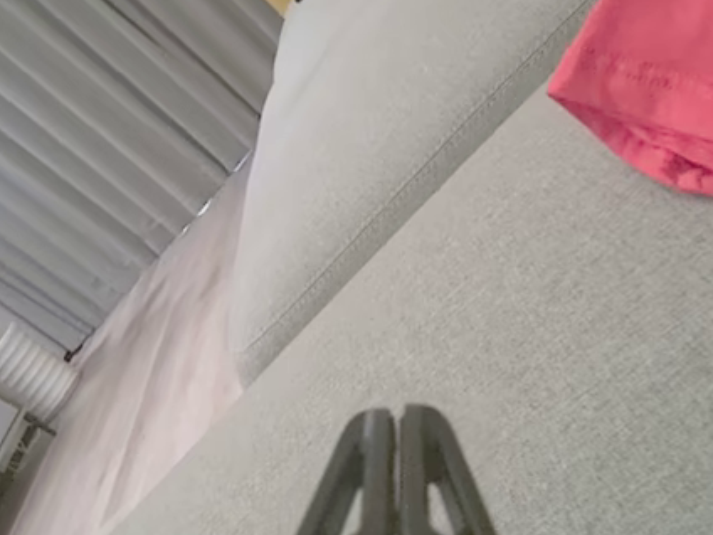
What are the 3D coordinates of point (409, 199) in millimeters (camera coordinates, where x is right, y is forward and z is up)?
(42, 666, 53)

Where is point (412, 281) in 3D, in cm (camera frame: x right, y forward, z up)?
(2.6, 37.8, -0.7)

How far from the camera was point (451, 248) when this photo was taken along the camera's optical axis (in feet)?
1.22

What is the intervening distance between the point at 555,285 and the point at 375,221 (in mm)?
402

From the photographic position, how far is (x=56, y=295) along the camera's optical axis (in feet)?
14.09

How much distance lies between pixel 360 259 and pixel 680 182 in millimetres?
439

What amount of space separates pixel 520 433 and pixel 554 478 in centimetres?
2.5

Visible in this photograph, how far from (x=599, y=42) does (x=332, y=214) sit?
44.5 cm

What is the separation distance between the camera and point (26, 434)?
3.46 meters

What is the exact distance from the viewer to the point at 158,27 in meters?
3.81

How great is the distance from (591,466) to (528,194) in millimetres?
159

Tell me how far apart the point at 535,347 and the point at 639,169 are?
2.70 inches

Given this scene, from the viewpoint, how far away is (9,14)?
375.8cm

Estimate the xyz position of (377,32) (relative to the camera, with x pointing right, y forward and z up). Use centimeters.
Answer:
(2.5, 98.3, 26.5)

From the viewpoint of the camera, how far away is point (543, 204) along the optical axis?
326 millimetres

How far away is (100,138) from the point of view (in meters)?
3.98

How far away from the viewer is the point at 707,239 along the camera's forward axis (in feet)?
0.77

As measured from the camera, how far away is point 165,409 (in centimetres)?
221.5
